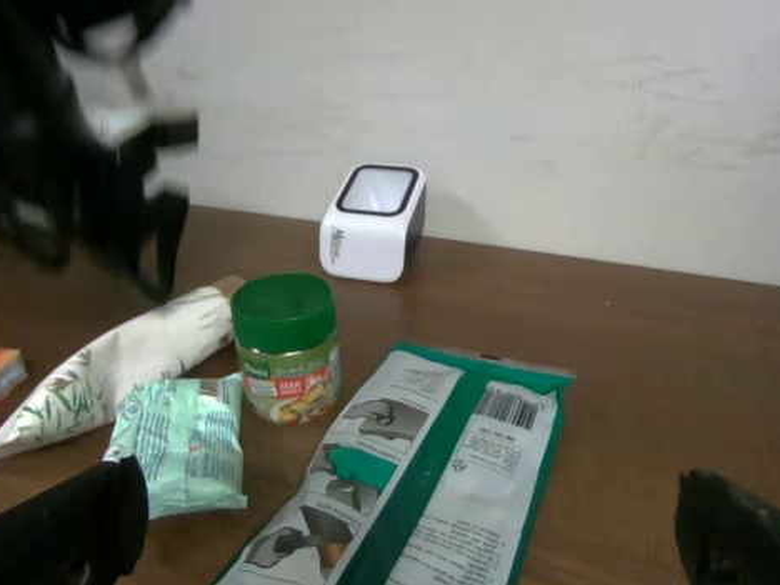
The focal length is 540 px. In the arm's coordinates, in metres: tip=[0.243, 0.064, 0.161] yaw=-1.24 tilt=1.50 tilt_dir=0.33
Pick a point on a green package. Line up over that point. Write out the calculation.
Green package: pixel (179, 414)
Spot straight below the gripper: below the picture
Gap right in the picture ≈ -0.134 m
Gap up in the picture ≈ 0.186 m
Picture right, in the arm's axes = (cos(yaw), sin(yaw)) = (cos(-1.24), sin(-1.24)) = (0.325, -0.946)
Picture up, in the arm's axes = (-sin(yaw), cos(yaw)) = (0.946, 0.325)
Move = gap right * picture right + gap up * picture up = -0.134 * (0.325, -0.946) + 0.186 * (0.946, 0.325) = (0.132, 0.187) m
Target = tip + move = (0.243, 0.064) + (0.132, 0.187) = (0.375, 0.251) m
Distance to move = sqrt(0.132^2 + 0.187^2) = 0.229 m
Lined up before the move (within 0.02 m)? 0.229 >= 0.02, so no
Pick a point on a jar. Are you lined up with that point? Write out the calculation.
Jar: pixel (282, 302)
Spot straight below the gripper: below the picture
Gap right in the picture ≈ -0.074 m
Gap up in the picture ≈ 0.231 m
Picture right, in the arm's axes = (cos(yaw), sin(yaw)) = (cos(-1.24), sin(-1.24)) = (0.325, -0.946)
Picture up, in the arm's axes = (-sin(yaw), cos(yaw)) = (0.946, 0.325)
Move = gap right * picture right + gap up * picture up = -0.074 * (0.325, -0.946) + 0.231 * (0.946, 0.325) = (0.194, 0.145) m
Target = tip + move = (0.243, 0.064) + (0.194, 0.145) = (0.437, 0.209) m
Distance to move = sqrt(0.194^2 + 0.145^2) = 0.242 m
Lined up (within 0.02 m)? 0.242 >= 0.02, so no
